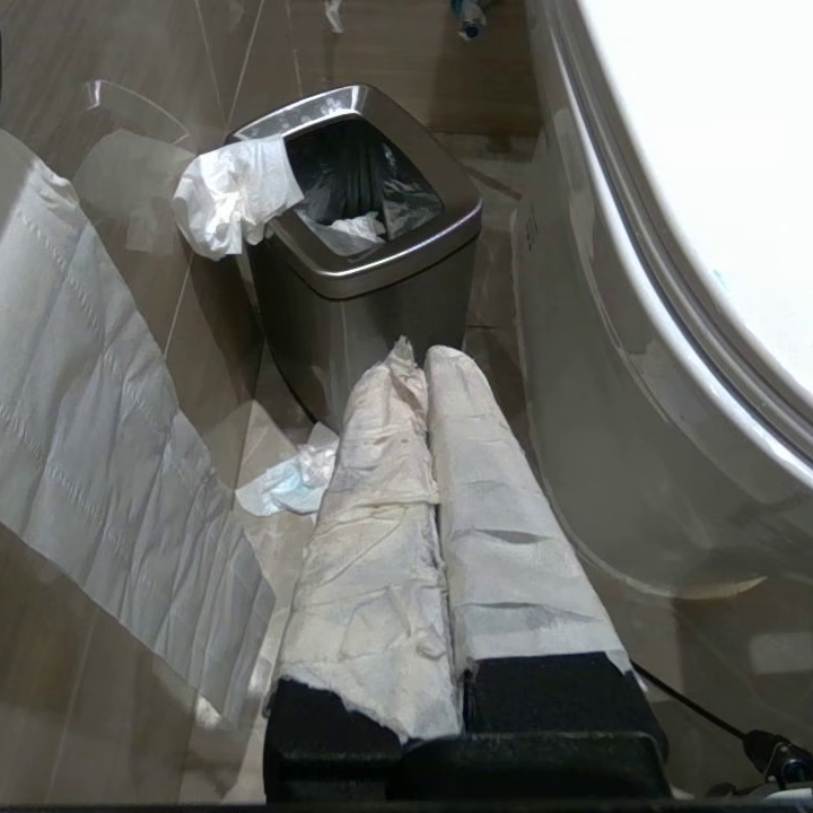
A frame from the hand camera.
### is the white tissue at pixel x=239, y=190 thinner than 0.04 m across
nope

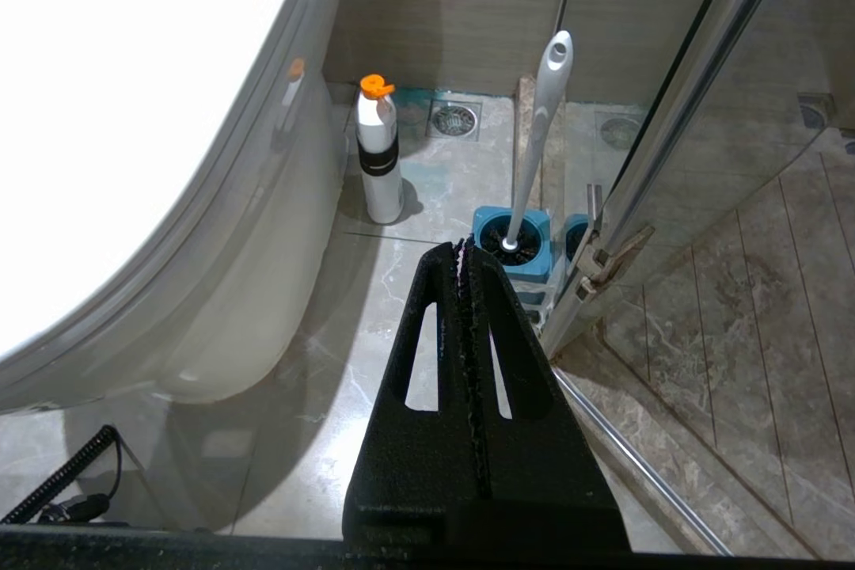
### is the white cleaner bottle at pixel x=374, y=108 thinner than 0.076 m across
yep

